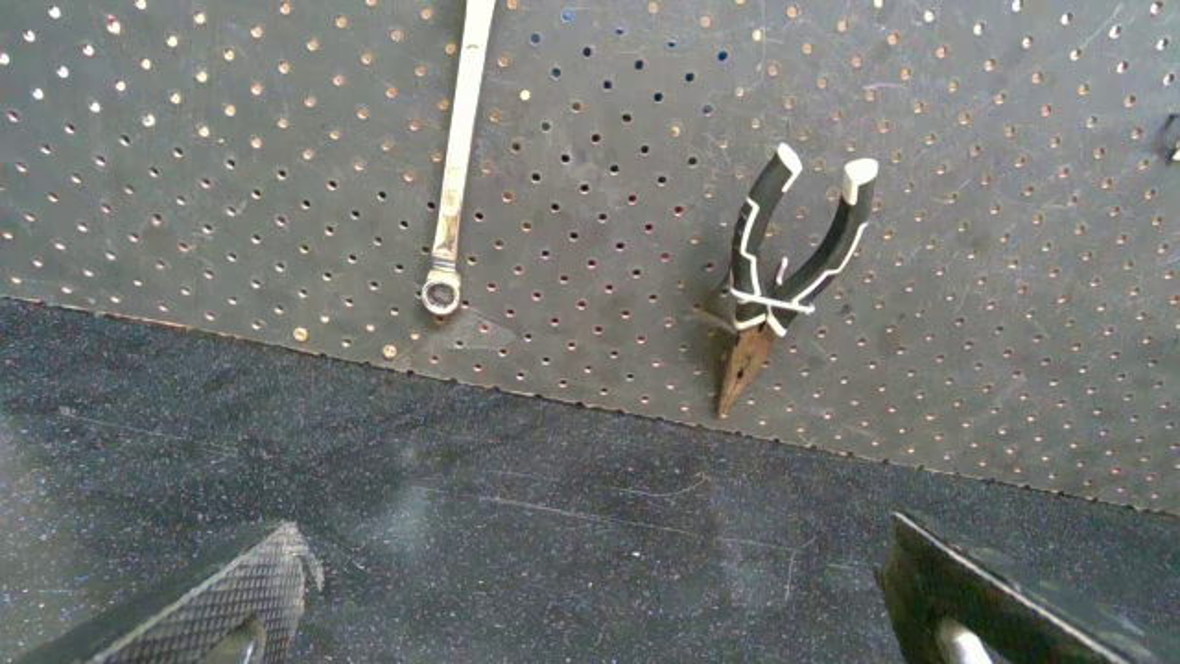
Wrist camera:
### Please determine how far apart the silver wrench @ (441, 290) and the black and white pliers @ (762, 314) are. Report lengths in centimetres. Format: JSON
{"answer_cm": 17.8}

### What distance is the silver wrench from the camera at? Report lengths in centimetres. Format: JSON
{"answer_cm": 34.3}

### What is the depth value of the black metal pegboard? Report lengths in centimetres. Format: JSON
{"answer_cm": 31.4}

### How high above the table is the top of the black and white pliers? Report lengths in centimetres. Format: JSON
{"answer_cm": 17.9}

